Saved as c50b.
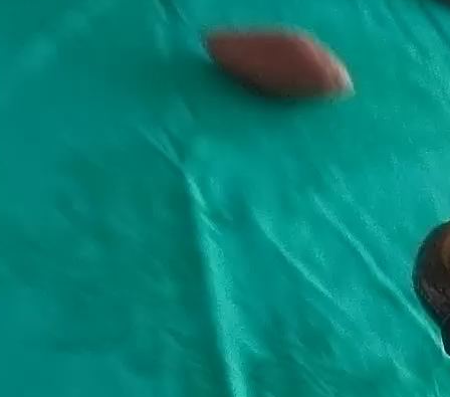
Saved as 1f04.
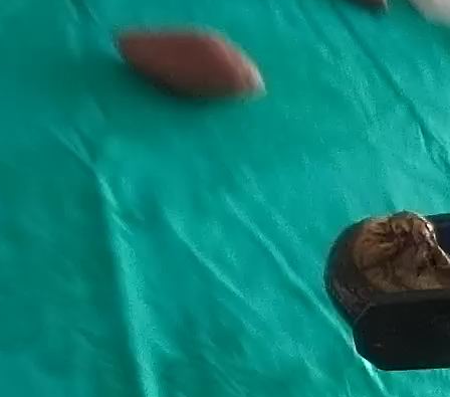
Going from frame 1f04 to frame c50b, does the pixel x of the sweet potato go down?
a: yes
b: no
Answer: b
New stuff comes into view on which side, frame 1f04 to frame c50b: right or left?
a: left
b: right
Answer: a
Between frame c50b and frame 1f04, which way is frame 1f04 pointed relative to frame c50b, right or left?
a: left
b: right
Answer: b
